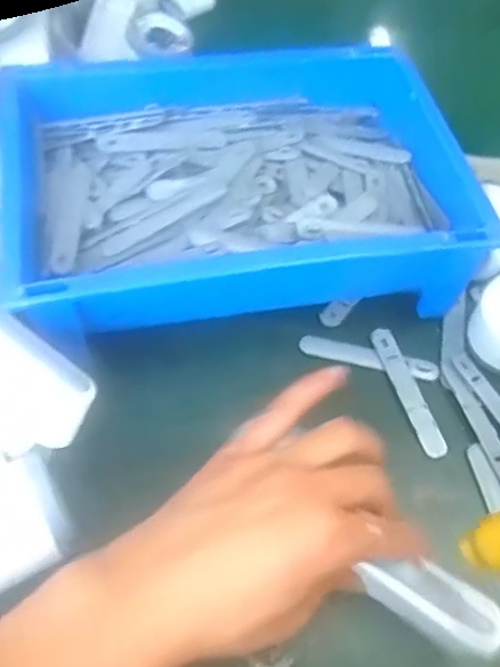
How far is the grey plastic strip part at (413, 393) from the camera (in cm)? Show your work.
Endpoints: (378, 329), (440, 457)
Physical size ≈ 9.5 cm
Size in pixels = √((440 − 378)² + (457 − 329)²) = 142 px
Focal length ≈ 660 px
Depth = focal length × physical size ÷ size in pixels = 660 × 9.5 ÷ 142 = 44.2 cm
